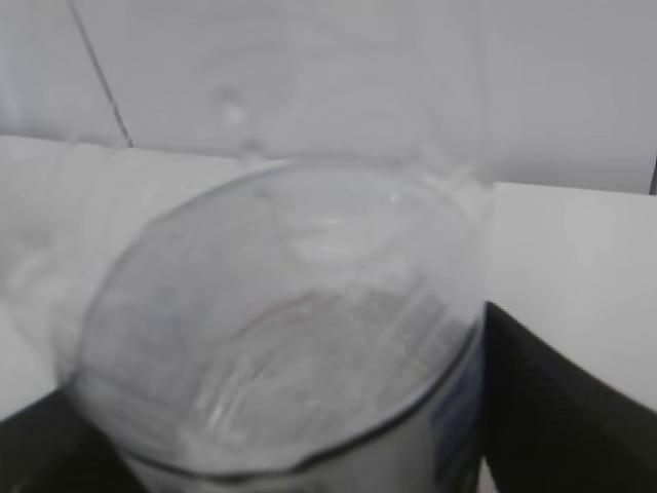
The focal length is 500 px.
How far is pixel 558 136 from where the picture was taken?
302 mm

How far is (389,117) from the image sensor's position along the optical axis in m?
0.34

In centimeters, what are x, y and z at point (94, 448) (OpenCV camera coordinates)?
(-3.3, 3.1, 7.0)

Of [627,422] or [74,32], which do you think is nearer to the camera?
[627,422]

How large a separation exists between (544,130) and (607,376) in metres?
0.16

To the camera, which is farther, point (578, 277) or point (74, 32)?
point (74, 32)

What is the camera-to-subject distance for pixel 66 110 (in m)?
0.49

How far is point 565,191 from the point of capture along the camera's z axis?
0.29 meters

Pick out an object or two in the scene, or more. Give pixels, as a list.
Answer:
- bottle [288,309]

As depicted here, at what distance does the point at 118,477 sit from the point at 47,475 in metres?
0.01

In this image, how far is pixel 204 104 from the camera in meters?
0.41

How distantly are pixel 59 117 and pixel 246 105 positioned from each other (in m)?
0.23

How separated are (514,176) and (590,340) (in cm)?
14.8

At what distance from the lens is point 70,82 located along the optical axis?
18.05 inches

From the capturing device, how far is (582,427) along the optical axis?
0.236 ft

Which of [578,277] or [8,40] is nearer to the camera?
[578,277]

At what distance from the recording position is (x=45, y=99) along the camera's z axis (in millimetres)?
489

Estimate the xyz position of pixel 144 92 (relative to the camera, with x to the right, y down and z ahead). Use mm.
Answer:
(-157, -113, 426)
